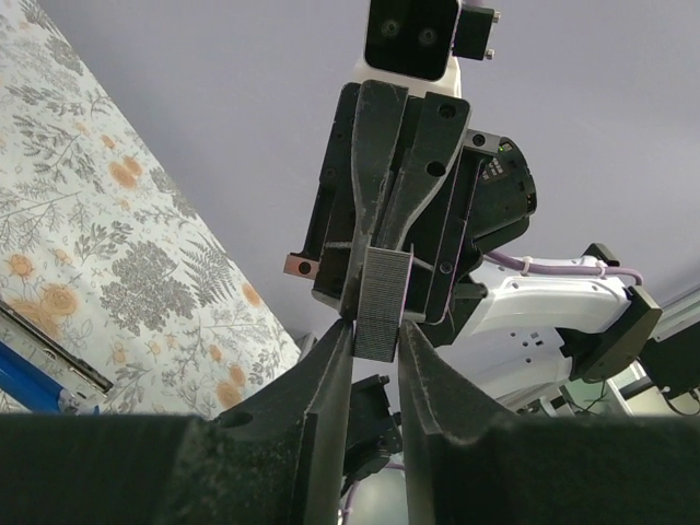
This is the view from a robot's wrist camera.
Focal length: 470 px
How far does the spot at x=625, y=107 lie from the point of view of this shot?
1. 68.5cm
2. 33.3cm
1
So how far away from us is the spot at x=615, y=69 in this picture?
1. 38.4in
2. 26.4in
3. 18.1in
2
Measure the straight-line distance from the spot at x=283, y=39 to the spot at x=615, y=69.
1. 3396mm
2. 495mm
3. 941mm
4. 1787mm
2
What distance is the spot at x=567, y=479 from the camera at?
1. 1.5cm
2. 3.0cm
2
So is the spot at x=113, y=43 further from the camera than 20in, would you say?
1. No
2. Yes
2
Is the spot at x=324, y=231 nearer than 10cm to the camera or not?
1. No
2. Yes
1
